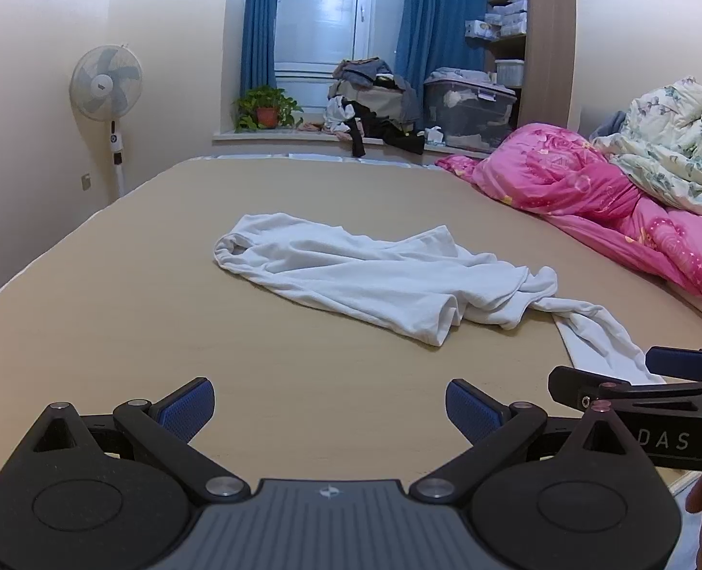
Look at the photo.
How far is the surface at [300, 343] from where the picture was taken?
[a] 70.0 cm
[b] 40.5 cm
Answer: [b] 40.5 cm
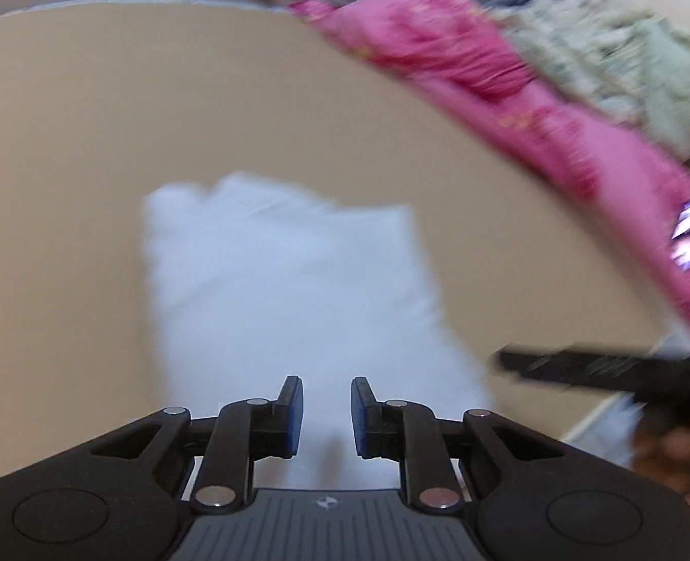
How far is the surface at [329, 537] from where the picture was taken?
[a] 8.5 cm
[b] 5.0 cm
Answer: [b] 5.0 cm
